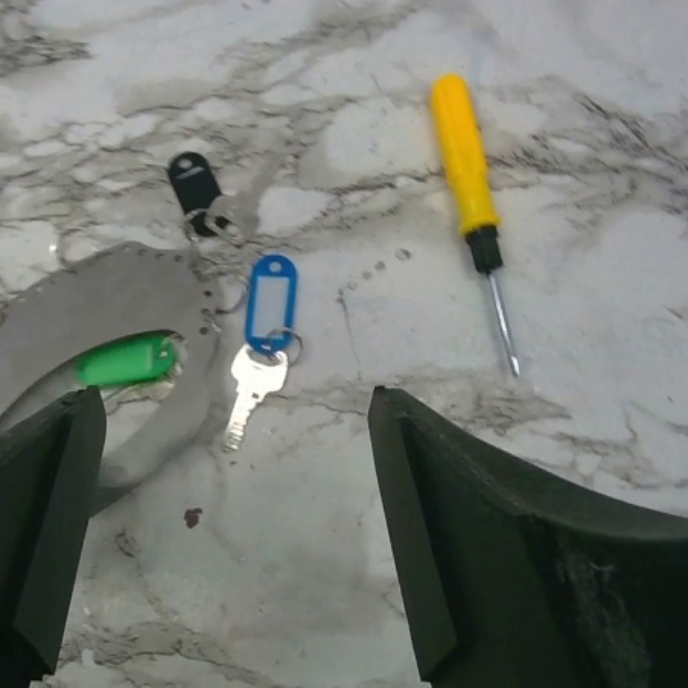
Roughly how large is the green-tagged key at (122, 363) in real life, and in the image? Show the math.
Physical span ~ 5.1 cm
Edge pixels: (76, 374), (175, 351)
Span in the image = sqrt((175 - 76)**2 + (374 - 351)**2) = 102 px
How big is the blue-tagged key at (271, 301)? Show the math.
Physical span ~ 4.8 cm
Edge pixels: (267, 354), (275, 255)
Span in the image = sqrt((275 - 267)**2 + (354 - 255)**2) = 99 px
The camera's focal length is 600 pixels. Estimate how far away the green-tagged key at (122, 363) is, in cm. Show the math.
Depth = focal length * physical span / span in the image = 600 * 5.1 / 102 = 30.0 cm
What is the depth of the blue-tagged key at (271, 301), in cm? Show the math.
Depth = focal length * physical span / span in the image = 600 * 4.8 / 99 = 29.1 cm
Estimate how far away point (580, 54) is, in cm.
29.1
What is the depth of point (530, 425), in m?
0.255
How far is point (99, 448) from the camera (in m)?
0.148
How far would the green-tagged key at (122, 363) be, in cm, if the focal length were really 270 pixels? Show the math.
Depth = focal length * physical span / span in the image = 270 * 5.1 / 102 = 13.5 cm
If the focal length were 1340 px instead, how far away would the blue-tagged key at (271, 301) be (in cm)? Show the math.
Depth = focal length * physical span / span in the image = 1340 * 4.8 / 99 = 65.0 cm
